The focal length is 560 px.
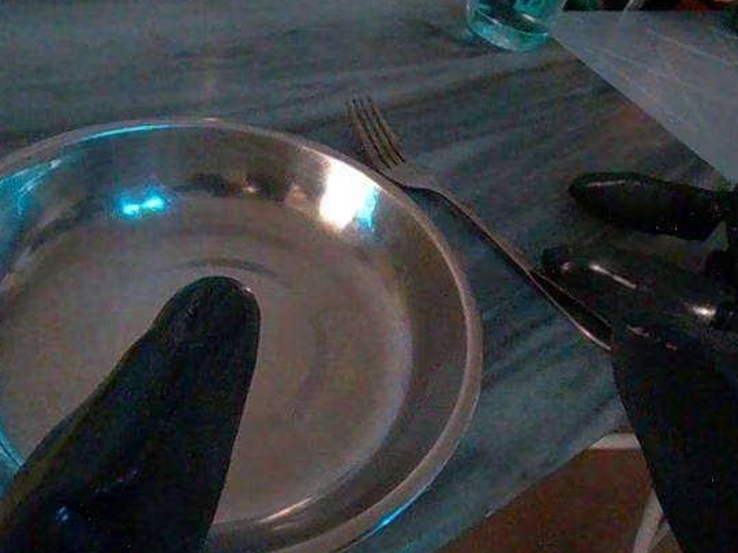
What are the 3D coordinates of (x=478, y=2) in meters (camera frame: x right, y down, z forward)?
(0.083, -0.209, 0.417)

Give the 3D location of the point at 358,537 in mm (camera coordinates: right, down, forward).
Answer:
(-3, 64, 135)

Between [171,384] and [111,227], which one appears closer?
[171,384]

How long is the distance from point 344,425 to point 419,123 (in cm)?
18.8

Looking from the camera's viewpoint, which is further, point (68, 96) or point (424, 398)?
point (68, 96)

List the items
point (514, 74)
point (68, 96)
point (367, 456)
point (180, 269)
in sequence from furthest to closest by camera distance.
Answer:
point (514, 74)
point (68, 96)
point (180, 269)
point (367, 456)

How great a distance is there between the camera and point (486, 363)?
20.8 centimetres

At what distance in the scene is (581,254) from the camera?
0.238 meters

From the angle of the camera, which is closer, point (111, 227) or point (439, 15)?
point (111, 227)

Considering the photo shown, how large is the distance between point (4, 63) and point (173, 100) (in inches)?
2.88

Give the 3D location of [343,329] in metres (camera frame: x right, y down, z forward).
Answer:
(-0.009, 0.019, 0.202)

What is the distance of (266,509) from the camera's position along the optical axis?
156mm

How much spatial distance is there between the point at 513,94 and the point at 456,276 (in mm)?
211

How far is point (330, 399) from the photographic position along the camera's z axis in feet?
0.606

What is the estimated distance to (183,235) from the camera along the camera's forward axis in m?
0.209

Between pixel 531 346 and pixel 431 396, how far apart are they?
0.062m

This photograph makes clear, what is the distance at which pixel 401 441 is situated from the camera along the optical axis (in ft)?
0.557

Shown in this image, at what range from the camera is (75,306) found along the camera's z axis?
0.592 feet

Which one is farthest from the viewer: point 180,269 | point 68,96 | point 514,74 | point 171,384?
point 514,74

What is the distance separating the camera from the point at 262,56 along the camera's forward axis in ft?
1.023

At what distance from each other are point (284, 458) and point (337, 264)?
0.258ft

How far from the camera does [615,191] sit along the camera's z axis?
0.943ft

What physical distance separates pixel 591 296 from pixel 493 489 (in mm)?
100
